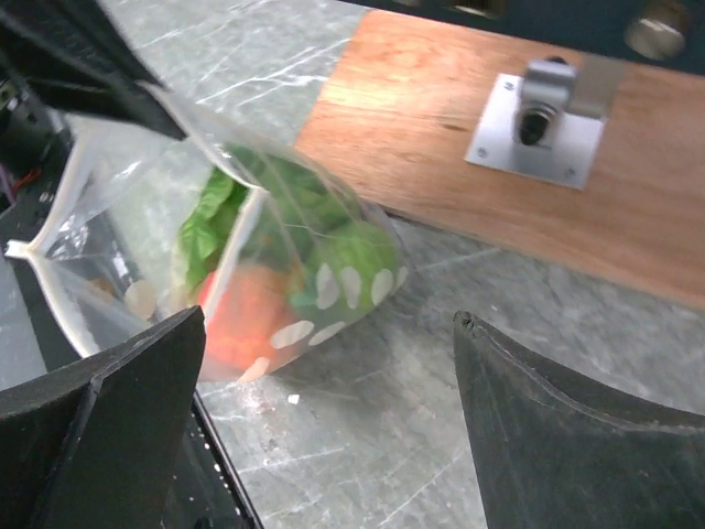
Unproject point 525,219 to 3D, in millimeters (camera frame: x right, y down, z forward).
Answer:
(143, -37, 396)

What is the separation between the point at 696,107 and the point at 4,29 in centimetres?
47.7

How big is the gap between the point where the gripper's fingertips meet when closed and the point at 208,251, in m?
0.19

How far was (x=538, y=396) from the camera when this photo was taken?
8.4 centimetres

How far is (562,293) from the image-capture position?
38.0 cm

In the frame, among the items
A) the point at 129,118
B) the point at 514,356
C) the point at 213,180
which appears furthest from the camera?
the point at 213,180

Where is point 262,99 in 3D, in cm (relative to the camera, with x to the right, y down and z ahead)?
(-10.1, -18.4, 53.1)

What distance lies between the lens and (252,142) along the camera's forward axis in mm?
277

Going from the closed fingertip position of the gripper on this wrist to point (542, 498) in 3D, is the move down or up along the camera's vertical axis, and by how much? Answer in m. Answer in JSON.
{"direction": "down", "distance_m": 0.022}

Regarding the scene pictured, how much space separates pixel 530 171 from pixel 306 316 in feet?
0.77

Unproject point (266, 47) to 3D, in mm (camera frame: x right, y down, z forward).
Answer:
(-103, -256, 559)

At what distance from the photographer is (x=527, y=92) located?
14.43 inches

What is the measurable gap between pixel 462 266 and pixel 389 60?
235 mm

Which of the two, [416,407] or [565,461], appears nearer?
[565,461]

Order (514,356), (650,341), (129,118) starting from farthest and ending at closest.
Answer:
(650,341) → (129,118) → (514,356)

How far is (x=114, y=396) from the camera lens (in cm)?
9.2

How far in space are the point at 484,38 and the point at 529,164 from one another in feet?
0.51

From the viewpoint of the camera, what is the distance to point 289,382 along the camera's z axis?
1.338 feet

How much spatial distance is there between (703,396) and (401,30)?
42.4 centimetres

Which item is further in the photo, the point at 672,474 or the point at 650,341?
the point at 650,341

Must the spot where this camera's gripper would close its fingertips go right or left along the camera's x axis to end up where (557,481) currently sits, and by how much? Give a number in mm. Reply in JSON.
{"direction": "right", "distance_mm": 41}

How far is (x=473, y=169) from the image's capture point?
42.3 centimetres

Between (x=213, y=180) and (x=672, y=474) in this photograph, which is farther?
(x=213, y=180)

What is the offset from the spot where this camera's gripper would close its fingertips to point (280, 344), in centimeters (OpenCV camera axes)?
(-3.8, 3.4, 16.1)

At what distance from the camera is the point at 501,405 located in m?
0.10

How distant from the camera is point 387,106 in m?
0.47

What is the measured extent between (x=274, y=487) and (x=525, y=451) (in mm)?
339
